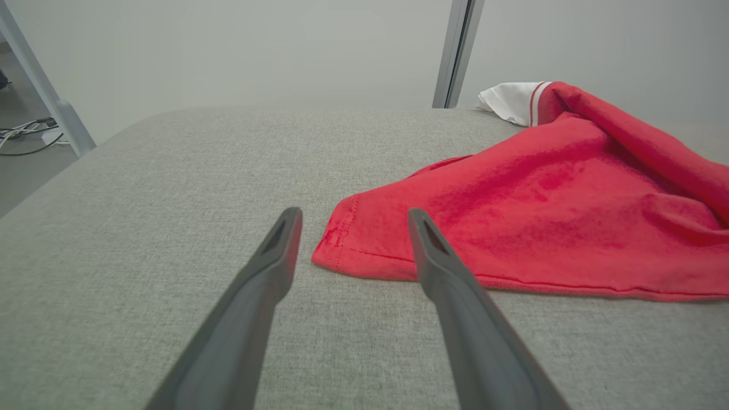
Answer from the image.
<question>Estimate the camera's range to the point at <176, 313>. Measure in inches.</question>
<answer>Roughly 6 inches</answer>
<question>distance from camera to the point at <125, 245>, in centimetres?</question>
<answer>Roughly 19 centimetres</answer>
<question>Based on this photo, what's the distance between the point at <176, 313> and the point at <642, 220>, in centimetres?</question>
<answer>Roughly 30 centimetres</answer>
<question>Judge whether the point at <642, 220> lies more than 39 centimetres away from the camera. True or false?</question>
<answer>False</answer>
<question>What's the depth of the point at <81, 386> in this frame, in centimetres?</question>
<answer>Roughly 12 centimetres</answer>
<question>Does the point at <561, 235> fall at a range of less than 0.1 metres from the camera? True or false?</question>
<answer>False</answer>
